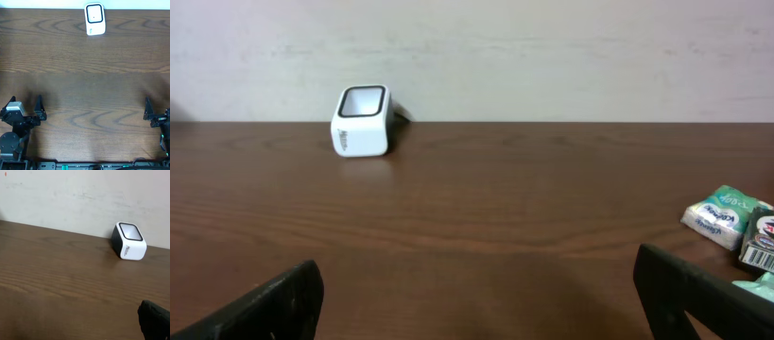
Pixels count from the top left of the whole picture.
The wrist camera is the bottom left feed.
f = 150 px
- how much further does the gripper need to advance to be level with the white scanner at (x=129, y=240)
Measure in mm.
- Still 378 mm.
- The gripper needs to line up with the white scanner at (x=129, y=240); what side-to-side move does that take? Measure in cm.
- Around 20.5 cm to the right.
